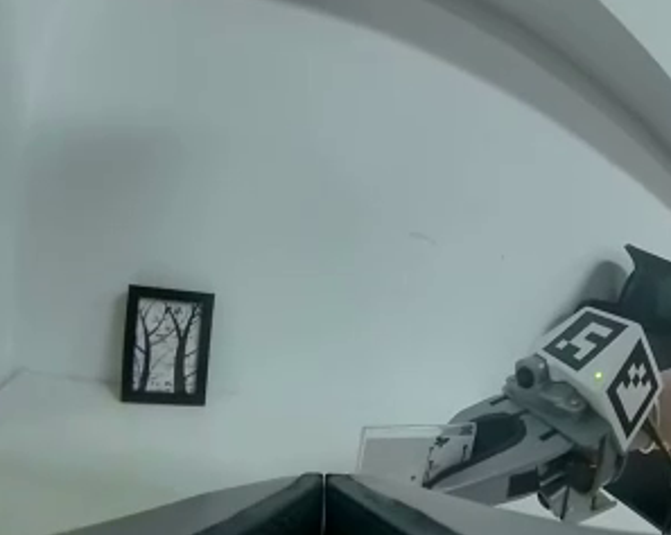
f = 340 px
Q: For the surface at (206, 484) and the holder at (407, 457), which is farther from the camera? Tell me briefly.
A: Farther: the surface at (206, 484)
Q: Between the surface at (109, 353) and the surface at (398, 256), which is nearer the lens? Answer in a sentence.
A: The nearer one is the surface at (109, 353).
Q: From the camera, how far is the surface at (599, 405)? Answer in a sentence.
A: The surface at (599, 405) sits about 7.1 inches away.
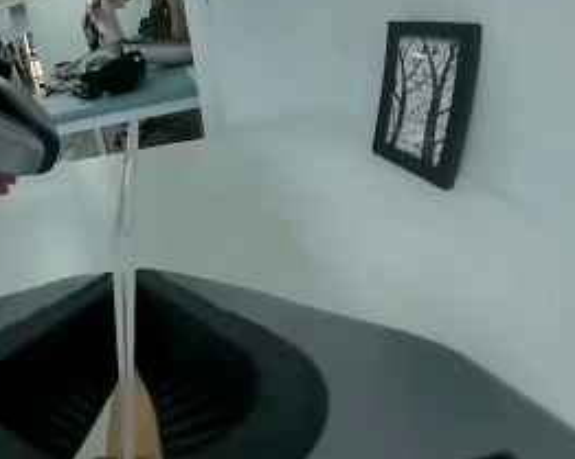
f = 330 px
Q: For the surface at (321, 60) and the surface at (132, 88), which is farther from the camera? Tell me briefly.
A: Farther: the surface at (132, 88)
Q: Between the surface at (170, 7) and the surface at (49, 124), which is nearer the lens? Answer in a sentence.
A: The nearer one is the surface at (49, 124).
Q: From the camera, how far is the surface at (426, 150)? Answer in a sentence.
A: The surface at (426, 150) sits about 14.3 inches away.
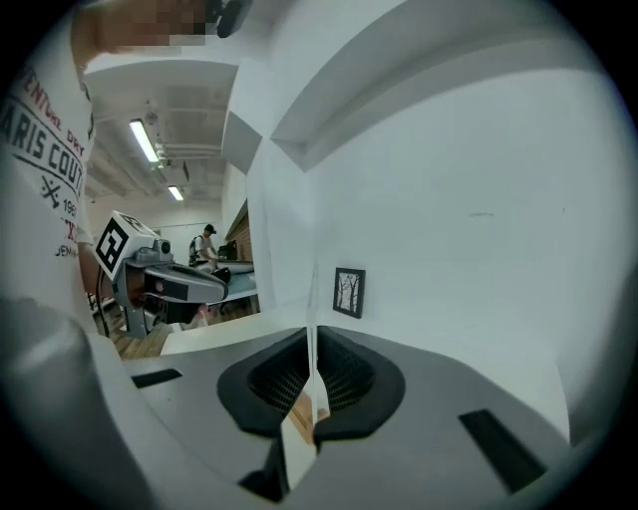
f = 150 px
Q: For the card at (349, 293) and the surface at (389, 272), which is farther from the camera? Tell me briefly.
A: Farther: the card at (349, 293)
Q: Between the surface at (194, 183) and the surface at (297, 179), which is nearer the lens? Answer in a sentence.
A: The nearer one is the surface at (297, 179).
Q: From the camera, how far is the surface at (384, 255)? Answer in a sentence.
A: The surface at (384, 255) sits about 15.2 inches away.
